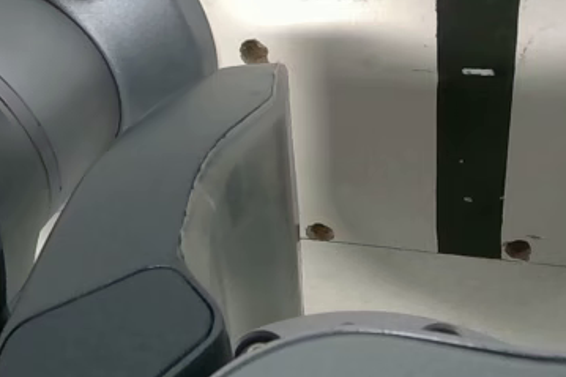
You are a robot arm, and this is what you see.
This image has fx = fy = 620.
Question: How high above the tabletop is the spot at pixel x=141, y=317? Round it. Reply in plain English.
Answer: It's 11 cm up.

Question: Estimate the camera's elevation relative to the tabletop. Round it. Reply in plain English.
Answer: It's 15 cm up.

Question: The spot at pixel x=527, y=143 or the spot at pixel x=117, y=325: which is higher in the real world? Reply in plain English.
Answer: It's the spot at pixel x=117, y=325.

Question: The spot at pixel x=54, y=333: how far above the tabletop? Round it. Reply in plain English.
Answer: Its height is 12 cm.

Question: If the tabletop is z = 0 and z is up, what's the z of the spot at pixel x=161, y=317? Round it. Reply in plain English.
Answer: It's 11 cm up.

